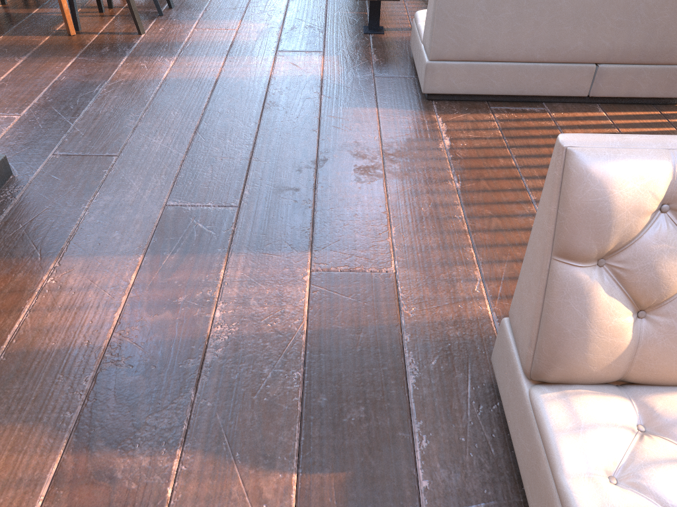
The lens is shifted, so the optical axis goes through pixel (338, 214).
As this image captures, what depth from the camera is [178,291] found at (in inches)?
82.7

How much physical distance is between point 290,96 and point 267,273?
5.00ft

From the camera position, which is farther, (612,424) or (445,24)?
(445,24)

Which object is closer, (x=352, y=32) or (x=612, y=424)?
(x=612, y=424)

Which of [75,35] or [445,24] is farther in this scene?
[75,35]

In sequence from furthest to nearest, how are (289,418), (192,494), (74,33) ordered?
1. (74,33)
2. (289,418)
3. (192,494)

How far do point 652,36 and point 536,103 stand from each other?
0.67 m

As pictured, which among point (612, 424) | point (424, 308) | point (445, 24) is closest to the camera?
point (612, 424)

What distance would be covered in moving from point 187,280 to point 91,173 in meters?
0.92

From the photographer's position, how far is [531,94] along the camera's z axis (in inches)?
132

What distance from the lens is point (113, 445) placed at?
1614 millimetres

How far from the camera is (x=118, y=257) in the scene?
2241 millimetres

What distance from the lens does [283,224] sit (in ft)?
7.96

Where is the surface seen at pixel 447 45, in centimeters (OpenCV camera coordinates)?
(59, -92, 317)

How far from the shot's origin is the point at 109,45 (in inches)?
157

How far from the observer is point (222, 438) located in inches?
64.5

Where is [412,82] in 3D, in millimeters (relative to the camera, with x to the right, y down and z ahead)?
(453, -812, 3595)

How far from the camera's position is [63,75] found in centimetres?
358

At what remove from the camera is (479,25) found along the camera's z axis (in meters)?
3.11

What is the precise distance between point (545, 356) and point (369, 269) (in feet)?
2.94

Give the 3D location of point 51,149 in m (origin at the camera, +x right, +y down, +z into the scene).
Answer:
(-1.41, -0.32, 2.88)

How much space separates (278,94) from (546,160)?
1.54 meters

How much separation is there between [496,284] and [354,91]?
1714mm
